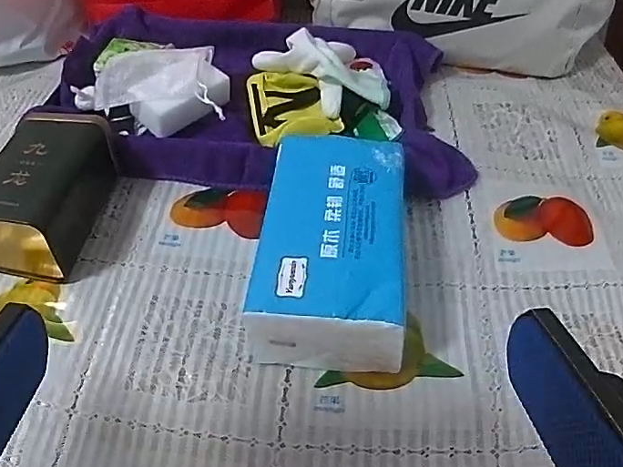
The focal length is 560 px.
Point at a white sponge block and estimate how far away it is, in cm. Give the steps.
Position in the image: (177, 116)
Edge pixels: (141, 126), (227, 78)
Apparent size = sqrt((227 - 141)^2 + (126 - 78)^2) = 98 px
True size: about 8.8 cm
Depth = focal length * true size / apparent size = 560 * 8.8 / 98 = 50.3 cm
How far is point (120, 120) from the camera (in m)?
0.50
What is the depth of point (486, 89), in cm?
53.9
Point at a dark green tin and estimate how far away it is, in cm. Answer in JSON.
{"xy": [35, 193], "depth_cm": 35.6}
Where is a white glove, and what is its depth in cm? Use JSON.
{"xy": [313, 56], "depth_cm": 47.0}
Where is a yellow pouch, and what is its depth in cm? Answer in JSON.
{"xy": [291, 102], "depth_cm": 48.3}
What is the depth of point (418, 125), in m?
0.48
